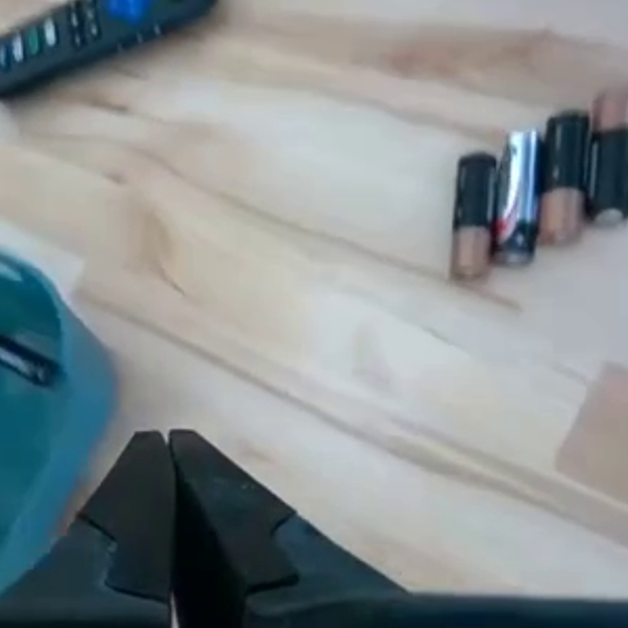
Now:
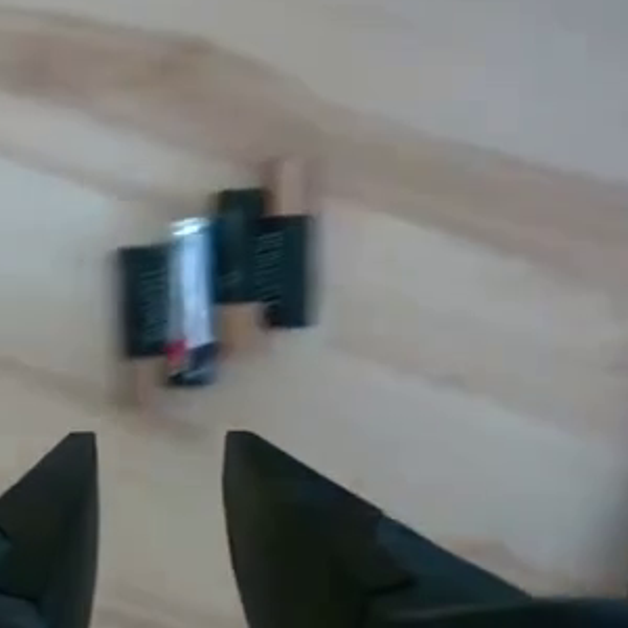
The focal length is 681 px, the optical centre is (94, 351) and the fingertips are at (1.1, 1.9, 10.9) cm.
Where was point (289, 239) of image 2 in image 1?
[608, 147]
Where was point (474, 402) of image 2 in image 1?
out of view
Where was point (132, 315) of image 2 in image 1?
[466, 200]
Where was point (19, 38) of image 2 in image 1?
[404, 40]
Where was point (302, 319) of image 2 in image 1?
[617, 206]
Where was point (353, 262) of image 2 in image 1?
out of view
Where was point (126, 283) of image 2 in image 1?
[463, 177]
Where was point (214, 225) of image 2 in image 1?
[539, 135]
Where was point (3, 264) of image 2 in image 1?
[368, 180]
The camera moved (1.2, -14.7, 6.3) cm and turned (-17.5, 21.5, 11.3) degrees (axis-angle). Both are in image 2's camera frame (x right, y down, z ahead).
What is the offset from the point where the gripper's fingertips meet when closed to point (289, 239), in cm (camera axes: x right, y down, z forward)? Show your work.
In image 1: (608, 147)
Lens distortion: small
Without the rotation = (608, 147) rotated by (17.5, -21.5, -11.3) degrees = (266, -123)
Parallax in y = -123 - 239 = -362 px
Pixels from centre = -123 - 351 = -474 px
Depth = (focal length × move down - pixels from centre × move ahead) / parallax = (681 × (-14.7) - (-474) × 6.3) / (-362) = (-10010.7 - (-2986.2)) / (-362) = -7024.5 / (-362) = 19.4 cm
Right of the camera = (x - centre x) × depth / focal length = (289 - 94) × 19.4 / 681 = 5.6 cm
Down from the camera = (y - centre y) × depth / focal length = (239 - 351) × 19.4 / 681 = -3.2 cm
Offset = (right, down, depth) - fingertips = (5.6, -3.2, 19.4) - (1.1, 1.9, 10.9) = (4.5, -5.1, 8.5) cm
Between the fingers? no
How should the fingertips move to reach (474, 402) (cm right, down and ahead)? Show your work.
In image 1: out of view, so can't triangulate
Estimated depth ≈ 20.1 cm
Right of the camera = (x - centre x) × depth / focal length = (474 - 94) × 20.1 / 681 = 11.2 cm
Down from the camera = (y - centre y) × depth / focal length = (402 - 351) × 20.1 / 681 = 1.5 cm
Offset = (right, down, depth) - fingertips = (11.2, 1.5, 20.1) - (1.1, 1.9, 10.9) = (10.1, -0.4, 9.2) cm
Between the fingers? no
